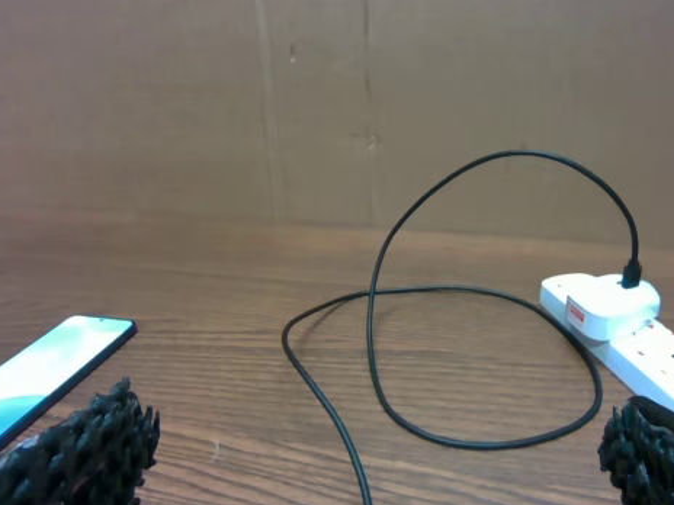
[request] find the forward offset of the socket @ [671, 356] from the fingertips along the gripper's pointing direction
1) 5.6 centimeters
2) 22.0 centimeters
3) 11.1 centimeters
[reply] 2
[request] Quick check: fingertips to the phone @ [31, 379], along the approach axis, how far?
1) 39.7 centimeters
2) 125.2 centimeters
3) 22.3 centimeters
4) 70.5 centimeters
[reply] 3
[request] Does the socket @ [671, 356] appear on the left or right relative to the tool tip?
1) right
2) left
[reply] 1
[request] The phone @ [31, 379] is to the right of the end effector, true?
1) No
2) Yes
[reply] 1
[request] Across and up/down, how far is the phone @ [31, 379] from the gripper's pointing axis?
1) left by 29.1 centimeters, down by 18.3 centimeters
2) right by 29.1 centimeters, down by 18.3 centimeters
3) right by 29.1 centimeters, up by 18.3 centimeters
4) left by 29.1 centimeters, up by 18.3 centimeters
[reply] 1
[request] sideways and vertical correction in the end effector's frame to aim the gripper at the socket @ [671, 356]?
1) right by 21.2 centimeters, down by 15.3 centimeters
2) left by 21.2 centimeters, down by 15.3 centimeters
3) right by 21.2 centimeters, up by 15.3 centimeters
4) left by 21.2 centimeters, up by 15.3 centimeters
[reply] 1
